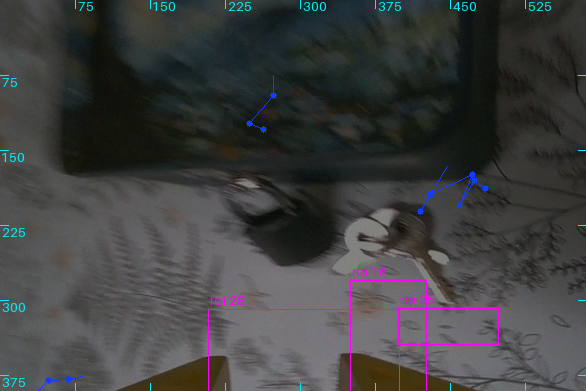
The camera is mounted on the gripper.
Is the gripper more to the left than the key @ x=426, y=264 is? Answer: Yes
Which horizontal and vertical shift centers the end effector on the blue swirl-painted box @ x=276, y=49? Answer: Left by 0.1 centimeters, up by 6.5 centimeters
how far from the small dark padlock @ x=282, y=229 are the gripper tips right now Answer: 9.1 centimeters
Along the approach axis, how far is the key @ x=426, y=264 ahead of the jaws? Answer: 7.0 centimeters
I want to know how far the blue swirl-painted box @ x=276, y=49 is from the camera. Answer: 11.7 centimeters
